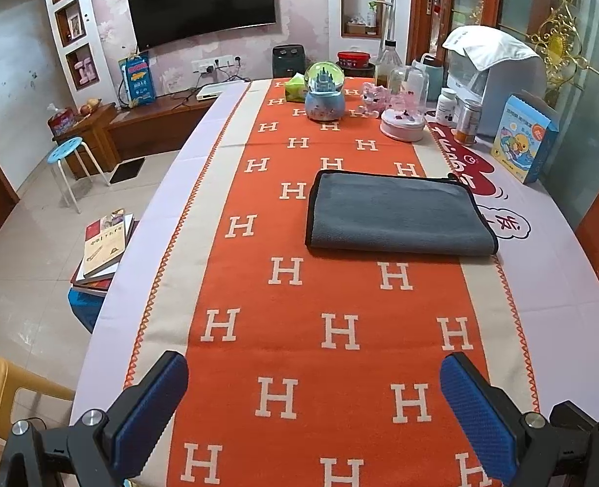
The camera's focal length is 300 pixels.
Q1. Any idea how far the blue carton located at <526, 138> is from the stool located at <66, 153>?
A1. Best guess: 238.1 centimeters.

Q2. How far off is the snow globe located at <325, 94> from whoever took this picture?
A2. I'd say 67.2 centimeters.

Q3. Tell me which of the grey towel located at <399, 215> and the orange table runner located at <313, 329> sits nearer to the lens.
A3. That's the orange table runner.

Q4. Estimate the camera's range to the white appliance located at <494, 69>.
A4. Approximately 52.6 centimeters.

Q5. Which of these is closer to the viewer: the blue carton located at <526, 138> or the stool located at <66, 153>?
A5. The blue carton is in front.

